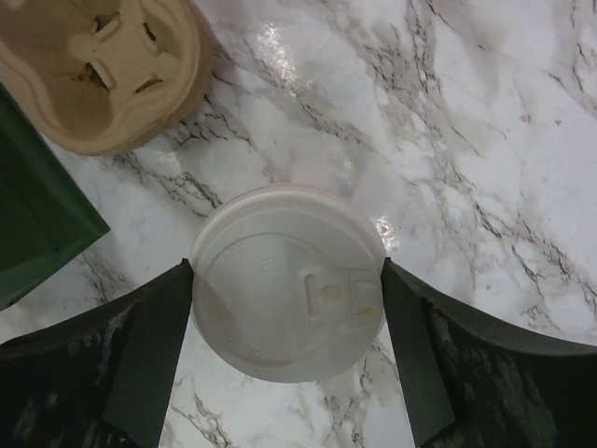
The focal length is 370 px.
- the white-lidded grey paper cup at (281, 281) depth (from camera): 14 cm
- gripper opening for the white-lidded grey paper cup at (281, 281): 8 cm
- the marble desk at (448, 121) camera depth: 24 cm
